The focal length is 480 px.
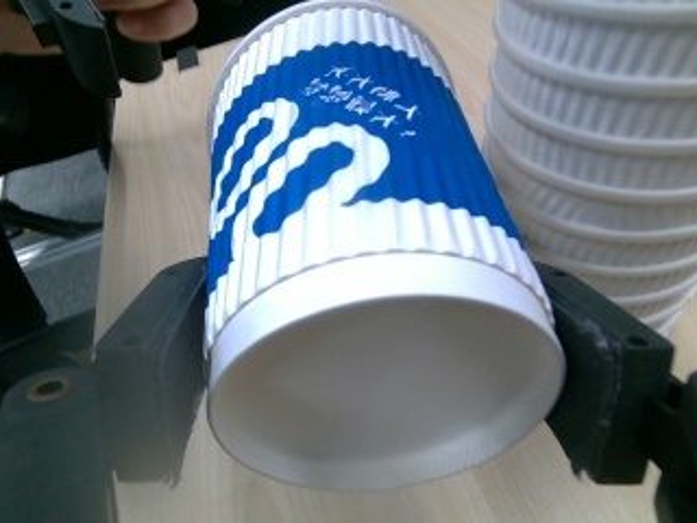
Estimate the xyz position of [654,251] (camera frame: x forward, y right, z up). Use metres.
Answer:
(0.139, 0.086, 0.003)

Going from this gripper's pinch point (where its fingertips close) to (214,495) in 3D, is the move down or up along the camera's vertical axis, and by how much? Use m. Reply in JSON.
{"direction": "down", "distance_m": 0.083}

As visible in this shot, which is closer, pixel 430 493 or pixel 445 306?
pixel 445 306

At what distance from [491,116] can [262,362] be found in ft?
0.394

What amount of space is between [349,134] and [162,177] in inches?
11.35

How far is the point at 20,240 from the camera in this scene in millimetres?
1246

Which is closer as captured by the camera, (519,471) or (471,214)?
(471,214)

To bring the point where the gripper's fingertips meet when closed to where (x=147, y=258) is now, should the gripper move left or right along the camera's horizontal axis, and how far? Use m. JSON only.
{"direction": "left", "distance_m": 0.119}

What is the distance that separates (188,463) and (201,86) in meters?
0.326

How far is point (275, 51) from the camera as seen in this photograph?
8.8 cm

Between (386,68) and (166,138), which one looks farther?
(166,138)

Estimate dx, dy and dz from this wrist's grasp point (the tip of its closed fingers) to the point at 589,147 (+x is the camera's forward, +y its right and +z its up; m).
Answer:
(0.007, 0.057, 0.034)

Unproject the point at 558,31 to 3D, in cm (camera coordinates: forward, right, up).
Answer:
(10.8, 4.6, 5.1)

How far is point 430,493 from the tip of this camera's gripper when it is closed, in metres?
0.097

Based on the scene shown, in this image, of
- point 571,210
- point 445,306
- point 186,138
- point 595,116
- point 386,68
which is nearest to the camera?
point 445,306

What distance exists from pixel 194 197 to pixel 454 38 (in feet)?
0.812

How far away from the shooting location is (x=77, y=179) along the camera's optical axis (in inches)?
59.02

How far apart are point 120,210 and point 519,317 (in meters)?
0.302

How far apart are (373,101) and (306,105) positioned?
0.035 ft

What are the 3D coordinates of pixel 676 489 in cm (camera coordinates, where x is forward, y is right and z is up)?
(6.7, 4.4, -3.1)

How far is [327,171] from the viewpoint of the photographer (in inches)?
2.50

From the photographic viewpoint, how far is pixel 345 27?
0.293ft

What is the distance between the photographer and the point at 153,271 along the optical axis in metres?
0.260

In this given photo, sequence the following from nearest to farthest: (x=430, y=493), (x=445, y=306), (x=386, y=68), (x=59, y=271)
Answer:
(x=445, y=306)
(x=386, y=68)
(x=430, y=493)
(x=59, y=271)

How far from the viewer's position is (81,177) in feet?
4.927

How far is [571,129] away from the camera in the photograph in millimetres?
119

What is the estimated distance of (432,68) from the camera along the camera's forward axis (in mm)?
89
